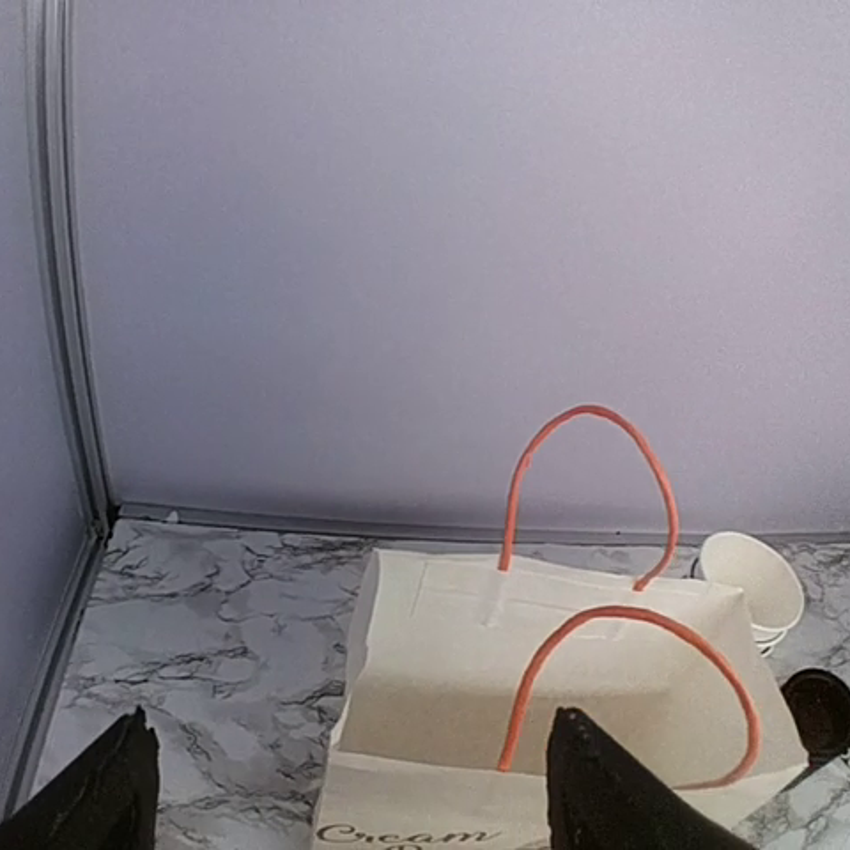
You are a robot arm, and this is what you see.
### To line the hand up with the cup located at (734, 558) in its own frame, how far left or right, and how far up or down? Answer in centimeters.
27.6 cm right, 14.2 cm down

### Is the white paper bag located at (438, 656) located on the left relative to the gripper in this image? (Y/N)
N

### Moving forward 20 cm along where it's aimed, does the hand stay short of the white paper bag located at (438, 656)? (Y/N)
N

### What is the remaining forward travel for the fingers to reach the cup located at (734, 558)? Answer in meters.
0.231 m

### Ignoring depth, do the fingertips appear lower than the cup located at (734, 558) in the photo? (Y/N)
Y

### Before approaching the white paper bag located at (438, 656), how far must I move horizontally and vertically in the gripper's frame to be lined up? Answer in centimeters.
5.0 cm right, 15.3 cm down

